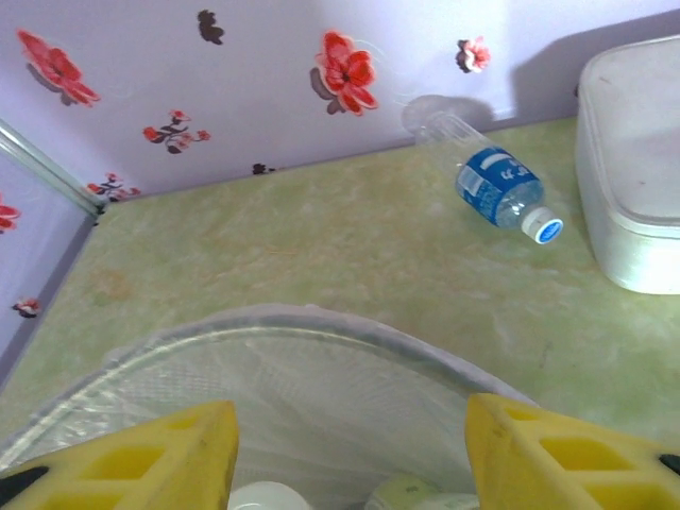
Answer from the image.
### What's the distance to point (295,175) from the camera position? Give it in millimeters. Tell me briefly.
636 millimeters from the camera.

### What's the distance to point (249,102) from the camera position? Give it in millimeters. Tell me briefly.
588 millimeters from the camera.

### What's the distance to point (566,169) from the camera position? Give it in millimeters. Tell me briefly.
461 millimeters from the camera.

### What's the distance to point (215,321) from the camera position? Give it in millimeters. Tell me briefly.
148 millimeters from the camera.

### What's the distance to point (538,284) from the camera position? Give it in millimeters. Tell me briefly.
401 millimeters from the camera.

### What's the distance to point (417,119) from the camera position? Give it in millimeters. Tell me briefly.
567 millimeters from the camera.

